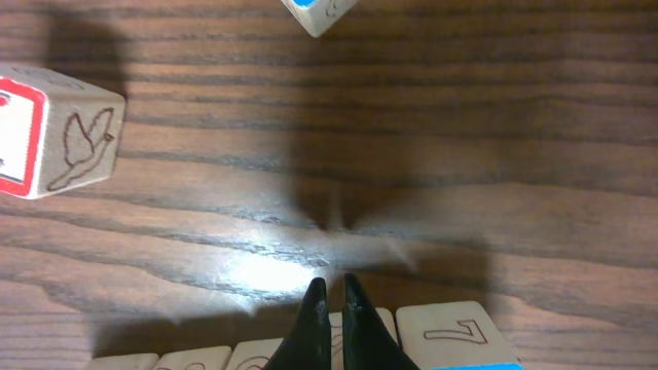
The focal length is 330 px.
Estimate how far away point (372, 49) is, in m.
0.10
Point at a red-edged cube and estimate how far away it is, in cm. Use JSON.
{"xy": [58, 130], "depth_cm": 8.7}
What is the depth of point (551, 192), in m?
0.11
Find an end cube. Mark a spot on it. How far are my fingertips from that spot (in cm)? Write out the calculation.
Where the fingertips would meet: at (324, 305), depth ≈ 9.5 cm
End cube: at (458, 331), depth ≈ 10.3 cm
Forward = object depth - fingertip depth = 10.3 - 9.5 = 0.8 cm
Right of the fingertips ≈ 4.1 cm
Down from the fingertips ≈ 1.1 cm
Distance = sqrt(forward^2 + right^2 + down^2) = sqrt(0.8^2 + 4.1^2 + 1.1^2) = 4.3 cm
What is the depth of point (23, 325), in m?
0.13
